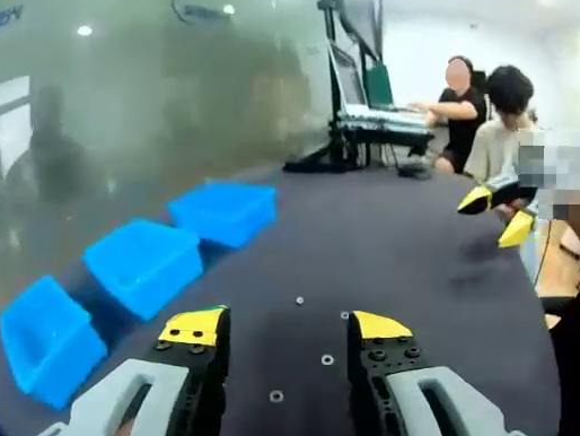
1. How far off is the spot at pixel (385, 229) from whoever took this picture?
Maybe 343 mm.
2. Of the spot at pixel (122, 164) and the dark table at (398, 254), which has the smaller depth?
The dark table at (398, 254) is nearer the lens.
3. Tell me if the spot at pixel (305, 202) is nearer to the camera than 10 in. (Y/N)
N
